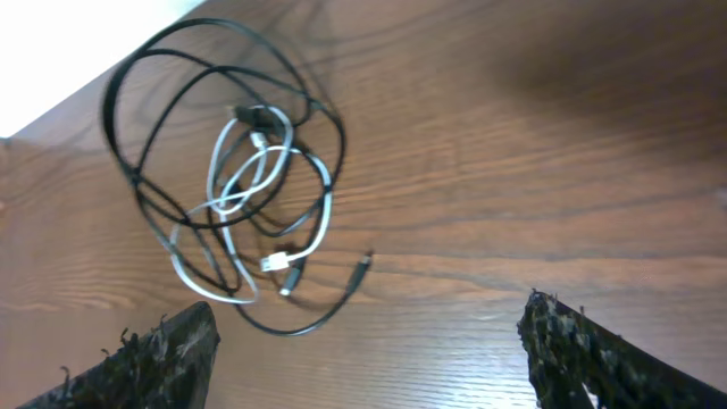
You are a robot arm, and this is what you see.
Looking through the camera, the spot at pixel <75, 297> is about 21.4 inches away.
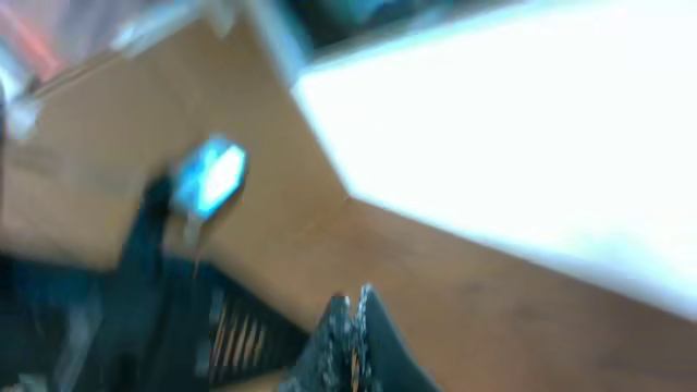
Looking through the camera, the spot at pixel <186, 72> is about 31.2 inches away.
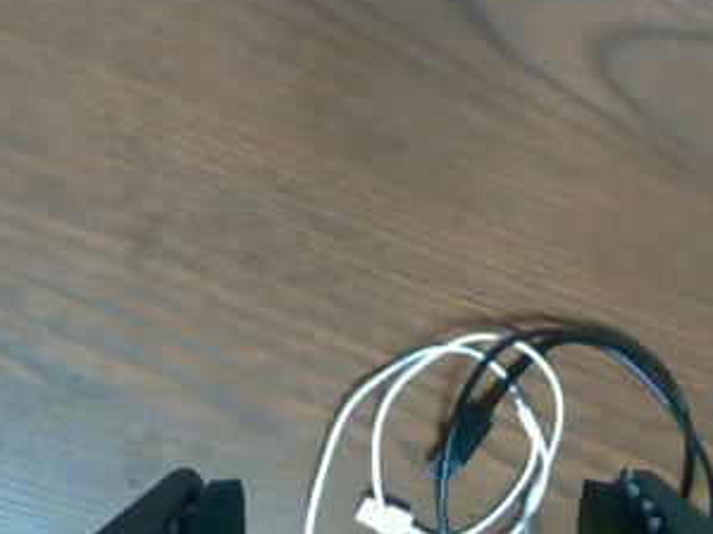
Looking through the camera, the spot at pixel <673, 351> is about 17.0 inches away.
